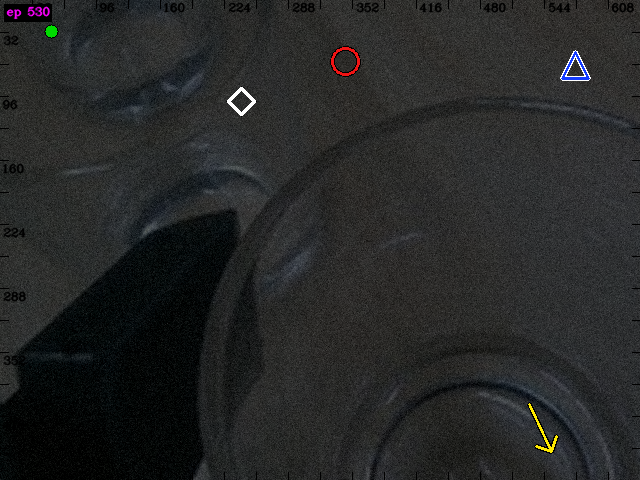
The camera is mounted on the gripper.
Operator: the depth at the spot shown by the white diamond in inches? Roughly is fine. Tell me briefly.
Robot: About 5 inches.
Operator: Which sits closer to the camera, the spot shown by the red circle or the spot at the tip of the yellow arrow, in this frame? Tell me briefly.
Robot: Closer: the spot at the tip of the yellow arrow
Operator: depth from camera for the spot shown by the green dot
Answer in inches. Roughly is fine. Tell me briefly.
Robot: It's 7 inches away.
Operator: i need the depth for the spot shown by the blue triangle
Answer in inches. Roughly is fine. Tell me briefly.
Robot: The depth is 9 inches.
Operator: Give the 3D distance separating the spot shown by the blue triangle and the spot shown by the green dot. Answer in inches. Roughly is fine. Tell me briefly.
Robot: I get 6 inches.
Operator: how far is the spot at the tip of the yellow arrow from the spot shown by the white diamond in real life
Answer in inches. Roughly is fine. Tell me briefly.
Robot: That's roughly 4 inches.
